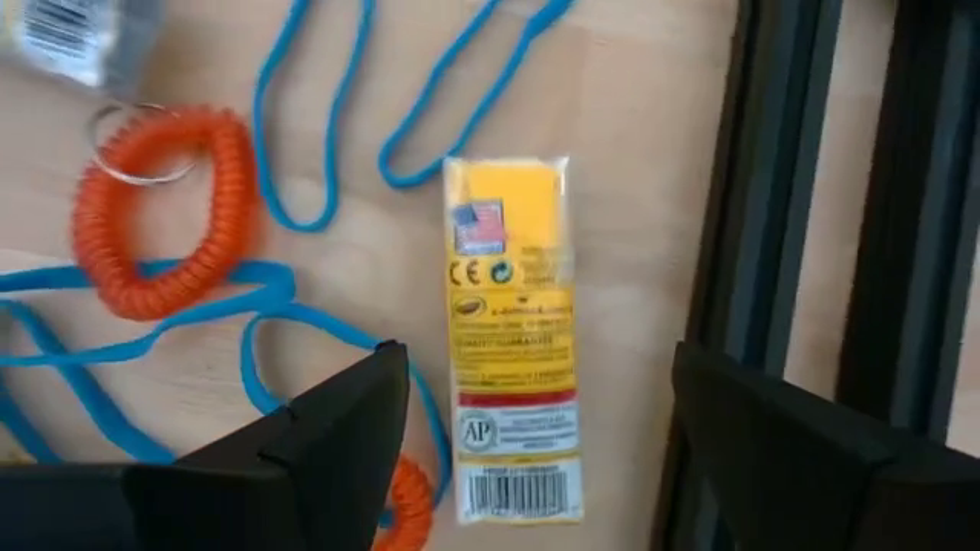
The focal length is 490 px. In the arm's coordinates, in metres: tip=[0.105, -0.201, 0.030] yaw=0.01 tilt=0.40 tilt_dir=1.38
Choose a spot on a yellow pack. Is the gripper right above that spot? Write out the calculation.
Yellow pack: at (507, 331)
Going straight down, the gripper lands at: (529, 354)
Gap right in the picture ~ -0.006 m
Gap up in the picture ~ 0.006 m
Picture right, in the arm's axes = (cos(yaw), sin(yaw)) = (cos(0.01), sin(0.01)) = (1.000, 0.010)
Picture up, in the arm's axes = (-sin(yaw), cos(yaw)) = (-0.010, 1.000)
Move = gap right * picture right + gap up * picture up = -0.006 * (1.000, 0.010) + 0.006 * (-0.010, 1.000) = (-0.006, 0.006) m
New position = tip + move = (0.105, -0.201) + (-0.006, 0.006) = (0.099, -0.195) m
Distance to move = sqrt((-0.006)**2 + 0.006**2) = 0.008 m
Lined up (within 0.02 m)? 0.008 < 0.02, so yes
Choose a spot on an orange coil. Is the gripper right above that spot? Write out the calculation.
Orange coil: at (160, 207)
Going straight down, the gripper lands at: (529, 354)
Gap right in the picture ~ -0.099 m
Gap up in the picture ~ 0.038 m
Picture right, in the arm's axes = (cos(yaw), sin(yaw)) = (cos(0.01), sin(0.01)) = (1.000, 0.010)
Picture up, in the arm's axes = (-sin(yaw), cos(yaw)) = (-0.010, 1.000)
Move = gap right * picture right + gap up * picture up = -0.099 * (1.000, 0.010) + 0.038 * (-0.010, 1.000) = (-0.099, 0.037) m
New position = tip + move = (0.105, -0.201) + (-0.099, 0.037) = (0.006, -0.164) m
Distance to move = sqrt((-0.099)**2 + 0.037**2) = 0.106 m
Lined up (within 0.02 m)? 0.106 >= 0.02, so no
